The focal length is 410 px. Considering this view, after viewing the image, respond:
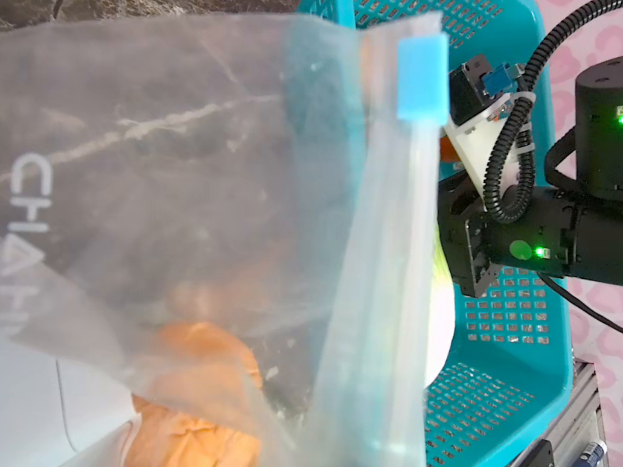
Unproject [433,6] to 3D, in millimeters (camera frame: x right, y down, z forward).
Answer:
(102, -175, 338)

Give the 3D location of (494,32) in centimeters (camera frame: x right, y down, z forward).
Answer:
(17.5, -17.7, 38.1)

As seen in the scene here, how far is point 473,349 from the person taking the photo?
0.41m

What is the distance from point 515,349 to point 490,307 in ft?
0.15

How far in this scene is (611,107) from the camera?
194 mm

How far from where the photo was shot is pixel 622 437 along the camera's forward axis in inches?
25.78

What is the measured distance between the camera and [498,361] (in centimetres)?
38.9

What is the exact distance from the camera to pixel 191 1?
28.5cm

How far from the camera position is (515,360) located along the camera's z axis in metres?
0.38

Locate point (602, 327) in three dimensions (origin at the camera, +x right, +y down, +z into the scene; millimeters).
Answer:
(499, 151, 653)

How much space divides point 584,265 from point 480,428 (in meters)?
0.15

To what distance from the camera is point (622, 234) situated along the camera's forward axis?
0.22 metres

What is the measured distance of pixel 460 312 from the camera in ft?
1.40

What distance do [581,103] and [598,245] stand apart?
78 millimetres

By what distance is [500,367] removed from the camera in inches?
15.13

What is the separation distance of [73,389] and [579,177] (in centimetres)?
27.3
